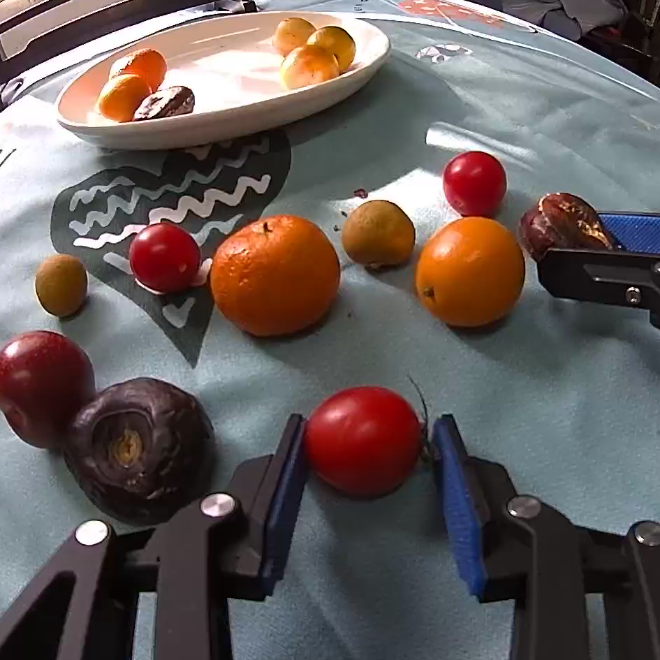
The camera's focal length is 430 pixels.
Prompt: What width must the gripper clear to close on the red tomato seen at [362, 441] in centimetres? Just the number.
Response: 3.1

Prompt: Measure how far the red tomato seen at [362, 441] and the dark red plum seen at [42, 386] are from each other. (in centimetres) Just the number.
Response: 10.0

